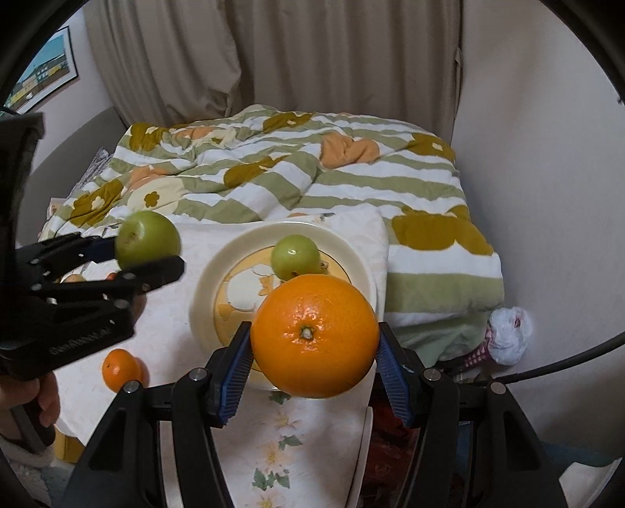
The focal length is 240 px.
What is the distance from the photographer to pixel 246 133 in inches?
36.67

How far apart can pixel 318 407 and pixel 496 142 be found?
0.928 m

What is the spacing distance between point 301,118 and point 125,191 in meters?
0.892

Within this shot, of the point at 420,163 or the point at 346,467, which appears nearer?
the point at 346,467

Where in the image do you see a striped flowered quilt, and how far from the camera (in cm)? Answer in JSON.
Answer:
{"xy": [293, 176], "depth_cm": 65.8}

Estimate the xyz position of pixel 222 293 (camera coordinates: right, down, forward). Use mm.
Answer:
(-110, 32, 276)

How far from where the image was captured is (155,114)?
108.6 centimetres

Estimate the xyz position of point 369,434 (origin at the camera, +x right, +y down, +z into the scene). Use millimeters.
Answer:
(50, 149, 172)

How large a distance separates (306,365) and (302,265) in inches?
6.46

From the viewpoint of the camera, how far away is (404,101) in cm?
100.8

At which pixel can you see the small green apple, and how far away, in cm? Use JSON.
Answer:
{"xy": [296, 257], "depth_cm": 24.4}

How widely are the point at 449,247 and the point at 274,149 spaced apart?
27.16 inches

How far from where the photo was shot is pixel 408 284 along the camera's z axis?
1.371 feet

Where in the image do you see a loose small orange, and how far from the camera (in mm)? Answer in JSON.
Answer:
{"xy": [119, 369], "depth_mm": 186}

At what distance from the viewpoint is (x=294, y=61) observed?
91.3 centimetres

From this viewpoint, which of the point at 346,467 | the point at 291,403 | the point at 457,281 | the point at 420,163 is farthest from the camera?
the point at 420,163

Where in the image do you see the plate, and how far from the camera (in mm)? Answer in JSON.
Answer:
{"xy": [203, 289], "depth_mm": 259}

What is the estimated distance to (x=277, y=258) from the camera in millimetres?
253

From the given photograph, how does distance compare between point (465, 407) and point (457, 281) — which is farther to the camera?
point (457, 281)

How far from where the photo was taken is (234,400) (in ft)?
0.237

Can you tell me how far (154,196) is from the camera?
70.7 centimetres
